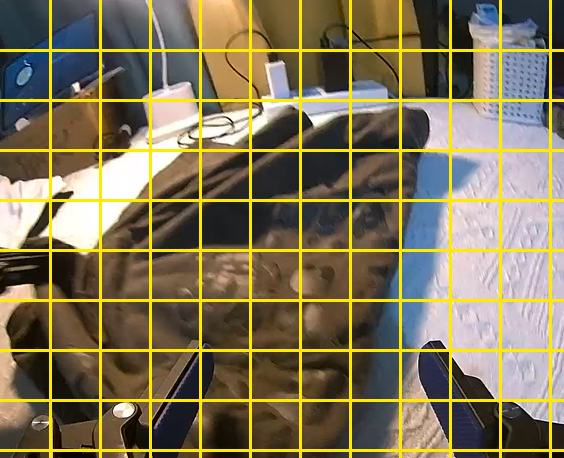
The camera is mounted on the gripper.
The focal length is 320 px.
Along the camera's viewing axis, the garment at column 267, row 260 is one hundred ninety-two millimetres out.
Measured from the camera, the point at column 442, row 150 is two hundred ninety-three millimetres away.
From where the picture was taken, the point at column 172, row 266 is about one hundred ninety-six millimetres away.
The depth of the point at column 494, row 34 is two hundred seventy-four millimetres.
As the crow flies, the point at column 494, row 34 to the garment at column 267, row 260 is three hundred eighty-nine millimetres.
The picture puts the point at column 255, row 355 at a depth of one hundred forty-seven millimetres.
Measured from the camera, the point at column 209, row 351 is one hundred nine millimetres away.
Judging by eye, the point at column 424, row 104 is four hundred thirteen millimetres from the camera.
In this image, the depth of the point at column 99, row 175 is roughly four hundred thirty-six millimetres.
